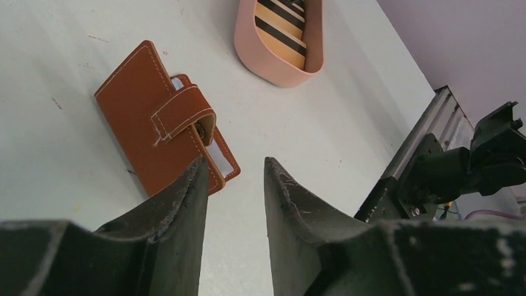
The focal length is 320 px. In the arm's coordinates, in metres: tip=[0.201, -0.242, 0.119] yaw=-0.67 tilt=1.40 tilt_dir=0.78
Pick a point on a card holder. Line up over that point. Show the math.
Card holder: pixel (157, 110)
Where the gripper would land: (150, 209)
Error right in the image: about -0.021 m, ignoring height (the point only appears right of the landing spot because of the viewpoint)
Error up in the image: about 0.051 m
Image right, in the arm's axes = (cos(yaw), sin(yaw)) = (cos(-0.67), sin(-0.67)) = (0.784, -0.621)
Image up, in the arm's axes = (-sin(yaw), cos(yaw)) = (0.621, 0.784)
Move = error right * image right + error up * image up = -0.021 * (0.784, -0.621) + 0.051 * (0.621, 0.784) = (0.015, 0.053) m
Target = tip + move = (0.201, -0.242) + (0.015, 0.053) = (0.216, -0.189) m
Distance to move = sqrt(0.015^2 + 0.053^2) = 0.055 m
Lined up to begin with (within 0.02 m)? 0.055 >= 0.02, so no
